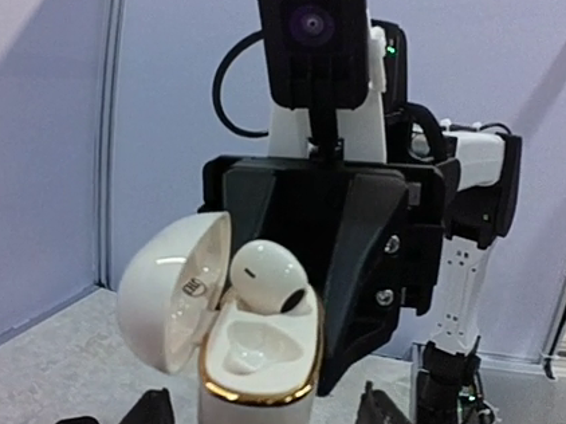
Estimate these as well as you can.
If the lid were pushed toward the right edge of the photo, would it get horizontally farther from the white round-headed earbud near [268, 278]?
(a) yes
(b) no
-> b
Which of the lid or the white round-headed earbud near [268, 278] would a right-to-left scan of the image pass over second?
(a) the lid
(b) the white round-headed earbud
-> a
